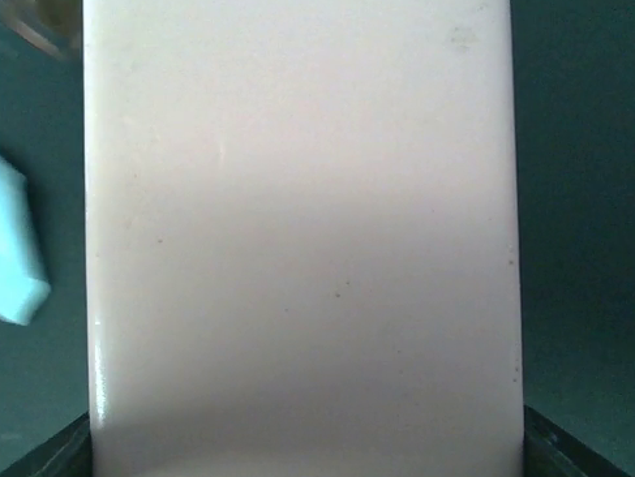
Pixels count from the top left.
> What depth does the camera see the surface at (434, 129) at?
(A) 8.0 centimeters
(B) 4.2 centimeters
A
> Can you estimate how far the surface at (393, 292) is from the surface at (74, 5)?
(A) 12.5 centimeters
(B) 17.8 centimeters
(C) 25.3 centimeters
C
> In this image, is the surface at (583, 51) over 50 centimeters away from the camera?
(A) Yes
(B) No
B
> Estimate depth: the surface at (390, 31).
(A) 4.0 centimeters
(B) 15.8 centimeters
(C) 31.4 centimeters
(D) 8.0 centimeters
D
